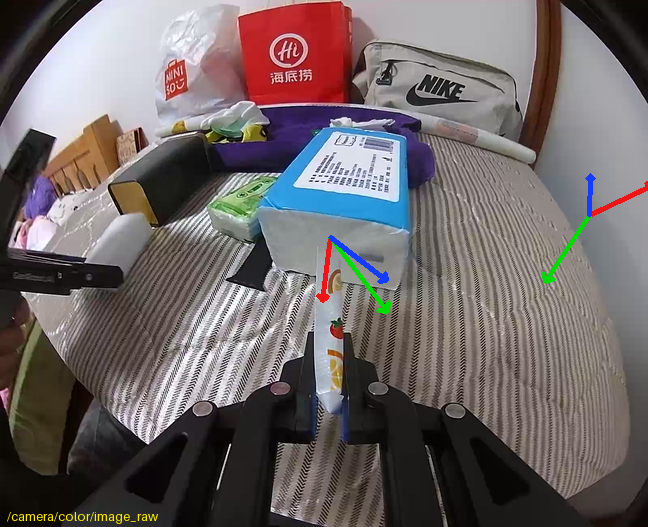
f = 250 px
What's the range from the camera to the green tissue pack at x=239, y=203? 18.9 centimeters
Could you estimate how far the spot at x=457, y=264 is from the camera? 18.5 centimeters
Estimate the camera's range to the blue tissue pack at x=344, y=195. 13.8 centimeters
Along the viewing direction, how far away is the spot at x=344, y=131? 21.7 centimeters
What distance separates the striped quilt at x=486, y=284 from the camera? 17.1 centimeters
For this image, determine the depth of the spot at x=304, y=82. 41.4 centimeters
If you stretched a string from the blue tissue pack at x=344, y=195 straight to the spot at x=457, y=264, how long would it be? 11.3 centimeters
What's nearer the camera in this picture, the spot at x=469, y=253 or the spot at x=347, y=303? the spot at x=347, y=303
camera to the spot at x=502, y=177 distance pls 30.2 centimeters
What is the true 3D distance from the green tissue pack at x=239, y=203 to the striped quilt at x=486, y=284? 21.1 centimeters
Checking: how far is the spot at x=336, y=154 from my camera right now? 17.7 centimeters
